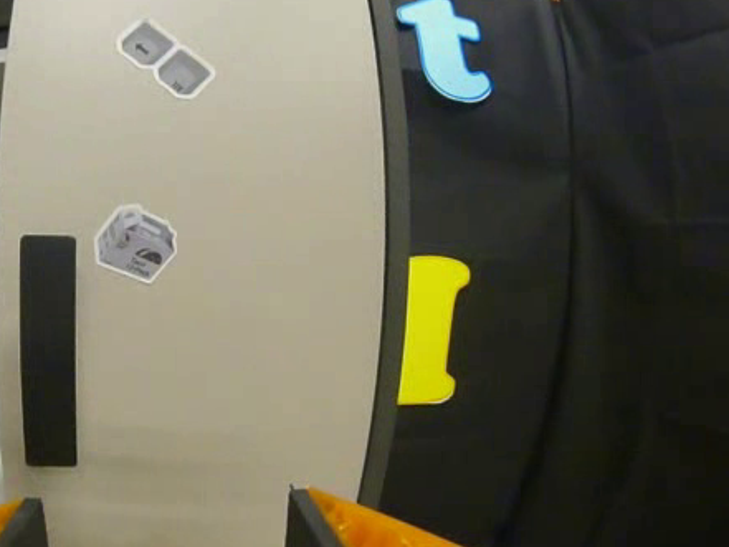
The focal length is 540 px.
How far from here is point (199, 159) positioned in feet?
1.055

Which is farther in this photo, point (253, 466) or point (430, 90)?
point (430, 90)

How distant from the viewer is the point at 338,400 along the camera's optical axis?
360 millimetres

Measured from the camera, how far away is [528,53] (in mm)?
1133

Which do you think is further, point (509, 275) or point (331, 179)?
point (509, 275)

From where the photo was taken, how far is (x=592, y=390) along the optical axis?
40.67 inches

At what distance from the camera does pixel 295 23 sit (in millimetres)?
343

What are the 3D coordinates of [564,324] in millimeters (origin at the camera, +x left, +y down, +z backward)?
(-463, 125, -1143)

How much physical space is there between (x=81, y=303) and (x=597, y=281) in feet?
3.371

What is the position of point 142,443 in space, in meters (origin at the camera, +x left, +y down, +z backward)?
(0.140, 0.133, -0.317)

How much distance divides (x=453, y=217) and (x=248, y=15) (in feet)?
2.538

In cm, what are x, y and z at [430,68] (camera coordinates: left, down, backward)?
(-16.9, -46.9, -104.1)

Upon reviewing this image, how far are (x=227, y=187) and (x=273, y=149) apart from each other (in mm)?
43

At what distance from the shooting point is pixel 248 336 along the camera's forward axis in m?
0.337

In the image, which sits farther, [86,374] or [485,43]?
[485,43]

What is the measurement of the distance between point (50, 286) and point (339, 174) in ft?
0.676

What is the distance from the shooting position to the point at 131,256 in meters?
0.308

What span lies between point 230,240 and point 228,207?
2.4 cm

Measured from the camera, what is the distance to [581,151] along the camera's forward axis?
44.15 inches

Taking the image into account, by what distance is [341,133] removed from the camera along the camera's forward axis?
0.353 meters

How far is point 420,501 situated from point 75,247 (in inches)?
40.77
